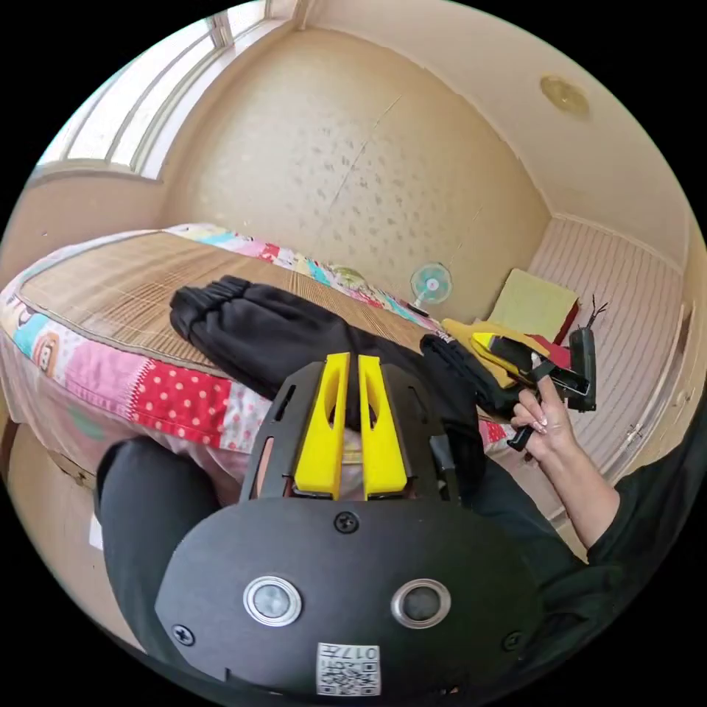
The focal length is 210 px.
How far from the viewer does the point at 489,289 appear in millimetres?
2104

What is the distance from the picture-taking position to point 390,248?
1718 millimetres

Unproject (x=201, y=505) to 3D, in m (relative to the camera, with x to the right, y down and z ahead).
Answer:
(-0.180, 0.168, 0.163)

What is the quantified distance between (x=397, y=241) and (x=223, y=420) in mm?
1939

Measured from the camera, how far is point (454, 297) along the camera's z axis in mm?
2065

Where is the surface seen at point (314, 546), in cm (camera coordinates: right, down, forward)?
(-1.1, 4.7, 4.0)

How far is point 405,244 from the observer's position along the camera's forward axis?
5.649ft

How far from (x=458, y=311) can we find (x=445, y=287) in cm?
61.2

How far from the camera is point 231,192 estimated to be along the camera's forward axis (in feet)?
3.96

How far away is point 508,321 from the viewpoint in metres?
1.99

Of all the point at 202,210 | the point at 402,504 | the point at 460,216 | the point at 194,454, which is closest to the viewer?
the point at 402,504

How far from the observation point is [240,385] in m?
0.26

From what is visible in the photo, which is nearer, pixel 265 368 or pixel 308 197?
pixel 265 368

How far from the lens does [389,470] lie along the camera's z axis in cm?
6.5

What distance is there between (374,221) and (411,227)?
0.35 m

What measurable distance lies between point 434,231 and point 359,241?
0.74m

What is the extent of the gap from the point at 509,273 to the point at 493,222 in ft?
2.23

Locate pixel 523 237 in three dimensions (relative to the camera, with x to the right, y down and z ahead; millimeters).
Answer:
(2030, -1493, 1806)

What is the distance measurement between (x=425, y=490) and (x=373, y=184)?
2046 millimetres

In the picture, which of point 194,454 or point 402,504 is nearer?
point 402,504

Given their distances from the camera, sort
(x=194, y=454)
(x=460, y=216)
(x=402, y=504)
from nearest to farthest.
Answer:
(x=402, y=504) → (x=194, y=454) → (x=460, y=216)

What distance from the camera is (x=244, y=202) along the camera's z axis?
1.28m

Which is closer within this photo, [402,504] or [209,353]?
[402,504]
